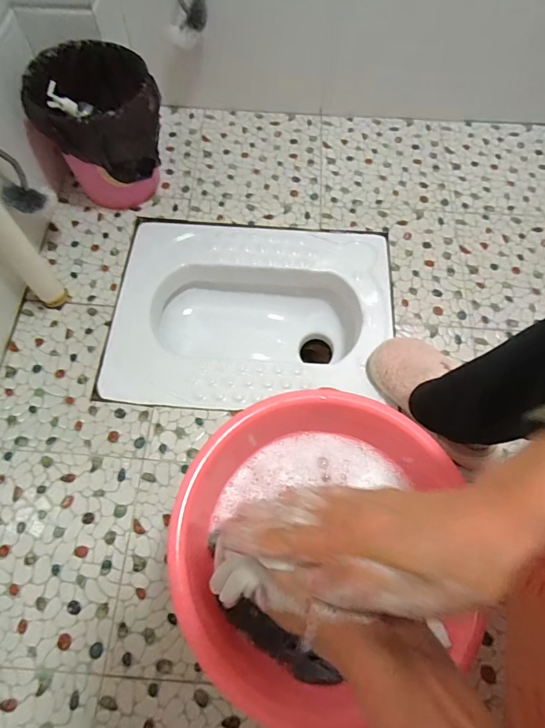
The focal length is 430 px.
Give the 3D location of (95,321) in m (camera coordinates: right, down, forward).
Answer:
(-0.351, -0.085, 0.840)

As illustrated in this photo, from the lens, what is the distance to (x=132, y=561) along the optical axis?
664 mm

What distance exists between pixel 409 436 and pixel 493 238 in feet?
2.17

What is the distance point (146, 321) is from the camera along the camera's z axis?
84.2 centimetres

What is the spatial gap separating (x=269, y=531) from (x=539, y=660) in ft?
1.57

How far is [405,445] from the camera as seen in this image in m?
0.50

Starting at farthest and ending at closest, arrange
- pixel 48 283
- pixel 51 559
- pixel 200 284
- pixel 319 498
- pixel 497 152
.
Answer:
pixel 497 152 > pixel 200 284 > pixel 48 283 > pixel 51 559 > pixel 319 498

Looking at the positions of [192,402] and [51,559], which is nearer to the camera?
[51,559]

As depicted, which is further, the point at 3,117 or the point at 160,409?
the point at 3,117

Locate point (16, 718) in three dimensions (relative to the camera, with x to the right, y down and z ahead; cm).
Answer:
(-34.7, 48.0, 57.8)

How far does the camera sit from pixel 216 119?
1063mm

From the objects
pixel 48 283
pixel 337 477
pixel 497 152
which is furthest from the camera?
pixel 497 152

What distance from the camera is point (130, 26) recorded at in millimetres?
930

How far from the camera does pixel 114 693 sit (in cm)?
59.4

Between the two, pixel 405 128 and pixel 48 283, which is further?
pixel 405 128

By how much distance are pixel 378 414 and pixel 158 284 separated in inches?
22.55

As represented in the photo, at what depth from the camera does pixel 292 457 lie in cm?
53.2

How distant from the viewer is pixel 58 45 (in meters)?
0.78

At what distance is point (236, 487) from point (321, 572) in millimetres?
282

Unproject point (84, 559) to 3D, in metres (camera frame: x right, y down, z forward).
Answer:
(-0.292, 0.302, 0.661)

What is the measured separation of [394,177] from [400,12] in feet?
1.04

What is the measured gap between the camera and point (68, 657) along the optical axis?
0.61 metres

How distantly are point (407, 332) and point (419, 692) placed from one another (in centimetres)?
68.9
